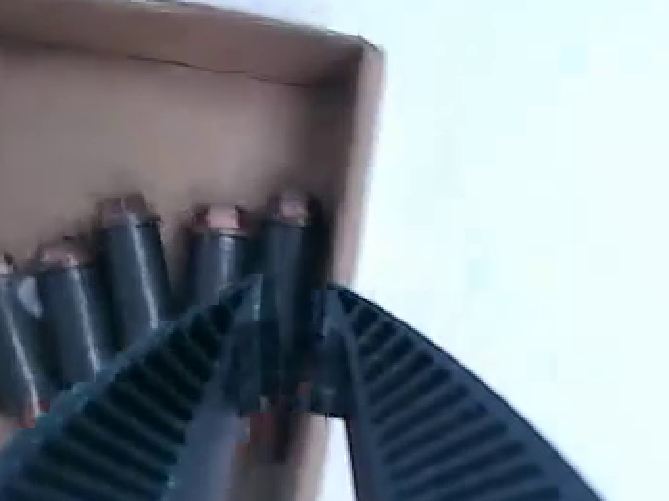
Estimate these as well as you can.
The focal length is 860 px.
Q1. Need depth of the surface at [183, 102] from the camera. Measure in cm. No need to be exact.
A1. 25

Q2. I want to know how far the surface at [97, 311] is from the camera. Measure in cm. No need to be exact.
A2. 23

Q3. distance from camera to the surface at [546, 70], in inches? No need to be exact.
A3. 10

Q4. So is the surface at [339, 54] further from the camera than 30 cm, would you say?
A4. nope

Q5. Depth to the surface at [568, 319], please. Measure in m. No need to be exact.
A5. 0.26

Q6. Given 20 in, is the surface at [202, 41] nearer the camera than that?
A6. yep

